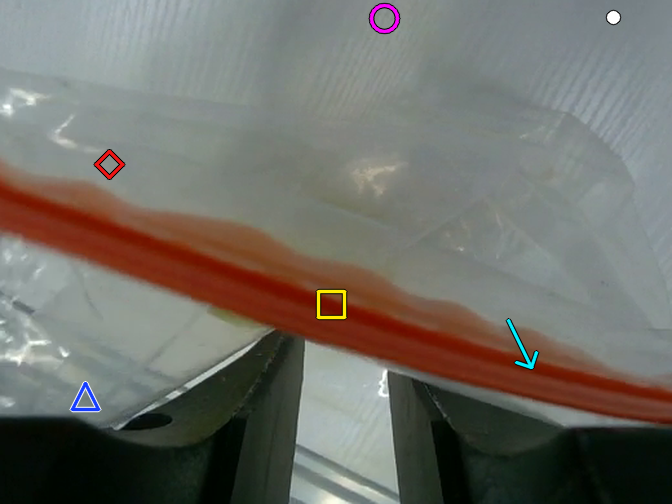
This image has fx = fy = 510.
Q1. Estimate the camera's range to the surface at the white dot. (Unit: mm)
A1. about 182 mm

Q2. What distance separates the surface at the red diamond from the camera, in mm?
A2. about 252 mm

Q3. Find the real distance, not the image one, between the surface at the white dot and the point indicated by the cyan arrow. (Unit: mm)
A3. about 159 mm

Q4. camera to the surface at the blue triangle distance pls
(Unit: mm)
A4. about 320 mm

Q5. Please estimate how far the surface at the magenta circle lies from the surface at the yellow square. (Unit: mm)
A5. about 129 mm

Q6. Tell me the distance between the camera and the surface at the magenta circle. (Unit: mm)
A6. about 200 mm

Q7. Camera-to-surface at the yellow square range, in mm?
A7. about 248 mm

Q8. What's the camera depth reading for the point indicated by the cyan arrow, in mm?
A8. about 247 mm

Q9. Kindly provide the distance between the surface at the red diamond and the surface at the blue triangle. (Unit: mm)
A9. about 156 mm

